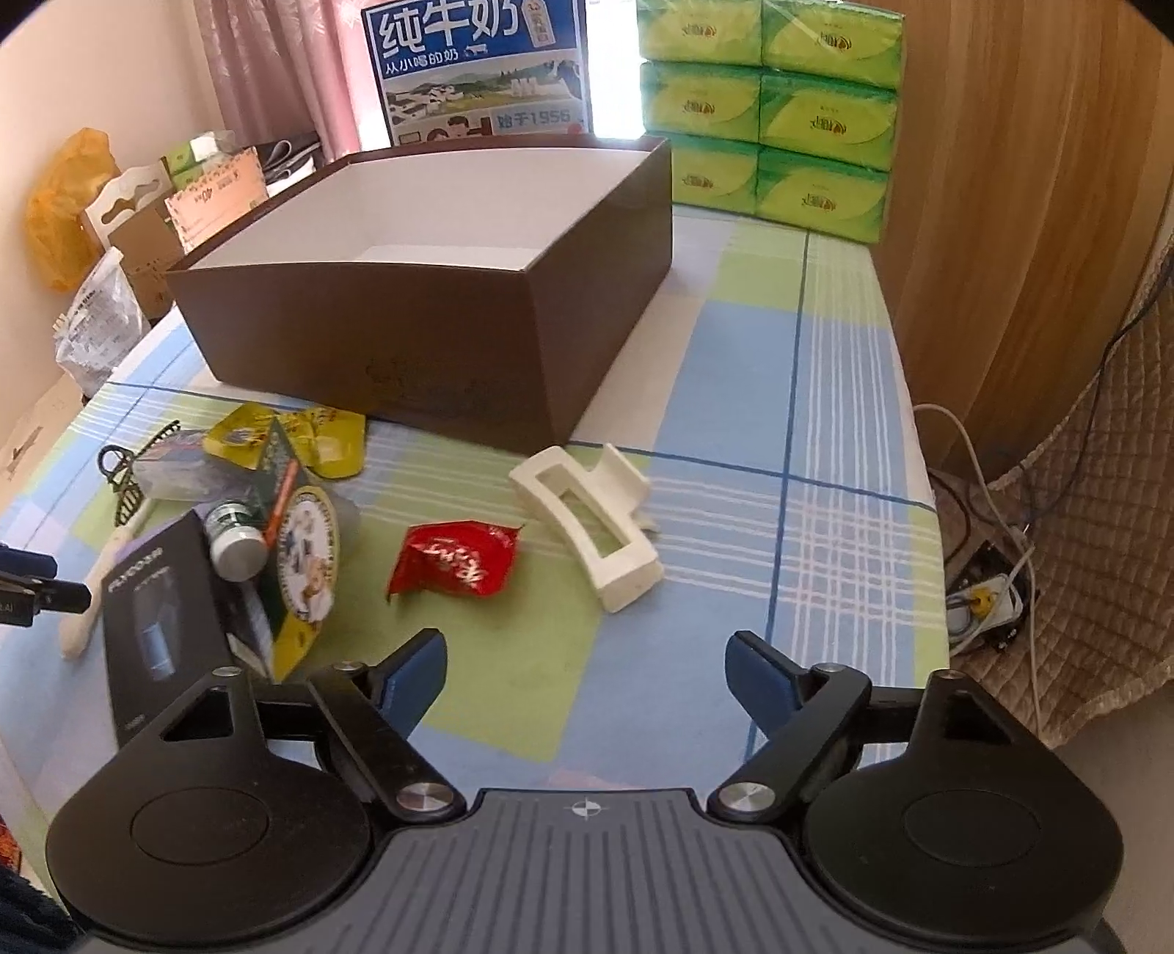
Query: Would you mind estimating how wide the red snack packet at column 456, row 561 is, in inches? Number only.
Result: 1.3
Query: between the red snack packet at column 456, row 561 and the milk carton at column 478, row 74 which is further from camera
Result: milk carton
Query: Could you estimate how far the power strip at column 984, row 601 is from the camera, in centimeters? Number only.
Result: 47.2
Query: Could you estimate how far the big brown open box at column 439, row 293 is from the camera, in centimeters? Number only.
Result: 24.1
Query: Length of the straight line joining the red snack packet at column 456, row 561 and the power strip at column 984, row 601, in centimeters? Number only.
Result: 54.7
